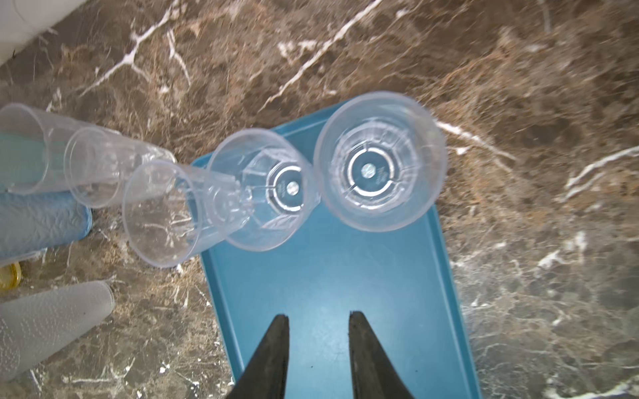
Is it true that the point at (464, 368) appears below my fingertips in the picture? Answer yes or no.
Yes.
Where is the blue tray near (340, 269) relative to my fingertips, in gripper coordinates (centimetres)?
2.3 centimeters to the right, 8.8 centimeters down and 12.6 centimeters forward.
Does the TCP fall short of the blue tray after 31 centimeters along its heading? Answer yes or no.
No.
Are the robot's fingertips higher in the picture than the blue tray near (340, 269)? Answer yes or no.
No.
